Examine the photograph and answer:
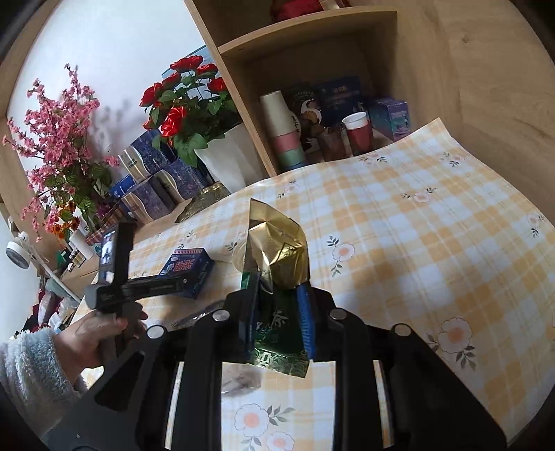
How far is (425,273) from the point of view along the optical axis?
195 millimetres

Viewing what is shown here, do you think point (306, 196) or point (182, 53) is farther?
point (182, 53)

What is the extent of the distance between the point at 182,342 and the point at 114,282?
0.202 meters

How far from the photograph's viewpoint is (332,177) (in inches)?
16.82

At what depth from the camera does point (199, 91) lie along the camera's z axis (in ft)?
1.591

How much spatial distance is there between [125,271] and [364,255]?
30.3 centimetres

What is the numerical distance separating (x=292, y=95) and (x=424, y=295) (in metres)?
0.609

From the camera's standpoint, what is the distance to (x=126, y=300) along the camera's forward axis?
0.646 feet

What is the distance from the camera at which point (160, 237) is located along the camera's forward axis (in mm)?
557

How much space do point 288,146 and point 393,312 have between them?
1.414 feet

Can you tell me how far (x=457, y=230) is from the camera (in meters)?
0.211

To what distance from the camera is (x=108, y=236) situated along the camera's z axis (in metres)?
0.229

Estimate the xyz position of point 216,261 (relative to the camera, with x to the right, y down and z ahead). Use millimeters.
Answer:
(-110, 70, 367)

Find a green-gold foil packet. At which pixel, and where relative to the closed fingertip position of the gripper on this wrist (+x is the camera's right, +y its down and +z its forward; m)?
(278, 264), offset (-0.001, -0.015, -0.020)

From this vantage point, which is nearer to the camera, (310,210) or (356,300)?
(356,300)

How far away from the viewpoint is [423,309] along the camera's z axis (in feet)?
0.547

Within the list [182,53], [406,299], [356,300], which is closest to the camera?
[406,299]

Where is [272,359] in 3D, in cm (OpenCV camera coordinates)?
(-0.3, 7.1, 9.4)
